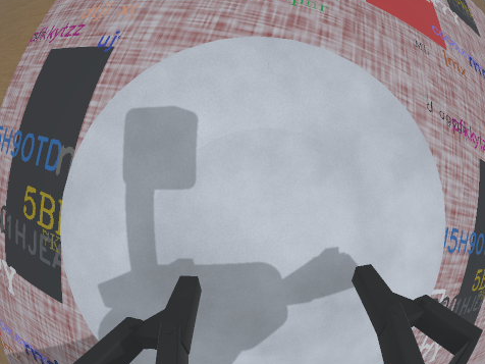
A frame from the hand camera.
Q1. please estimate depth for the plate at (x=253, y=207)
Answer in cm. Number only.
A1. 11.1

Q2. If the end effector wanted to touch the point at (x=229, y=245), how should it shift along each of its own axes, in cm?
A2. 2.3 left, 0.6 up, 2.1 forward

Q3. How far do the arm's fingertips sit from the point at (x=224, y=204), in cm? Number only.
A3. 4.6

